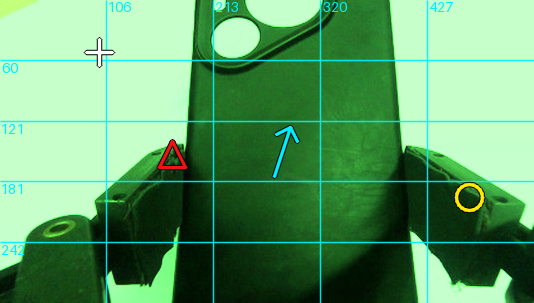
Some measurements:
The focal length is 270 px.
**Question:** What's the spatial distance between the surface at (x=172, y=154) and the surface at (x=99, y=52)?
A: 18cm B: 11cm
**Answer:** A

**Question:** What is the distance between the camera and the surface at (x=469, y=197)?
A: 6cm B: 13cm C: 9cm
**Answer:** A

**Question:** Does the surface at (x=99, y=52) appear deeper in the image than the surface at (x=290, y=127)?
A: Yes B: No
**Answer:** A

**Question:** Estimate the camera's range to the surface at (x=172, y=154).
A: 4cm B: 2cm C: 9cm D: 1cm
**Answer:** C

